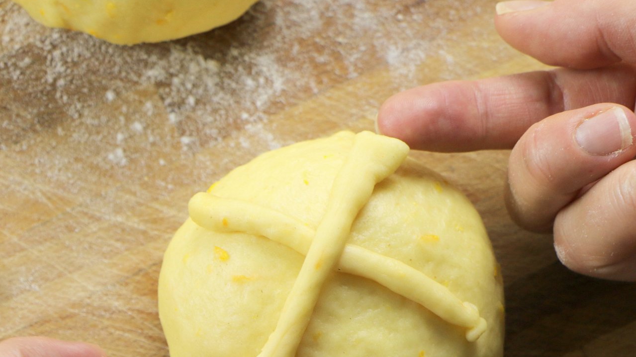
Input: Could you work out the distance between the thin dough strand near x=349, y=257 and the pale yellow dough near x=337, y=292, in cm?
Output: approximately 1.3 centimetres
Input: How far is the thin dough strand near x=349, y=257 from where the picture was taken, in cm?
Output: approximately 31.1 centimetres
